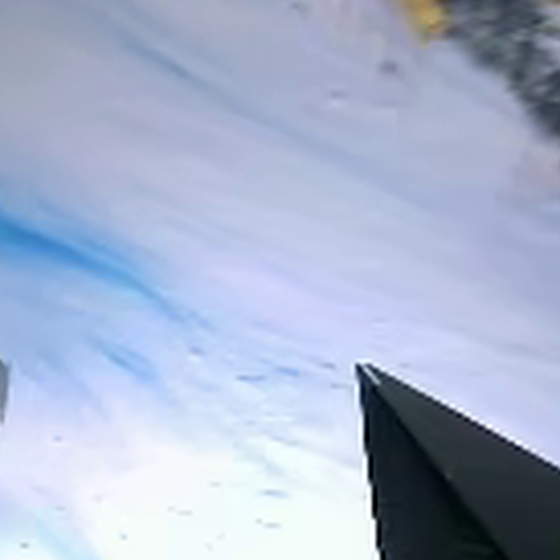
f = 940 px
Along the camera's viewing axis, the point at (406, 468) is 18.0 centimeters out.
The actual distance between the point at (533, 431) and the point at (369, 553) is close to 11.3 centimeters.
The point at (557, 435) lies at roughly 51.9 centimeters from the camera.
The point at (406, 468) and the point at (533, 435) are 36.0 centimeters apart.
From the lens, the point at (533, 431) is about 52.0 centimeters away.
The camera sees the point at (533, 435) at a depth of 51.9 centimeters.
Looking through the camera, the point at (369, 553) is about 48.2 centimeters away.
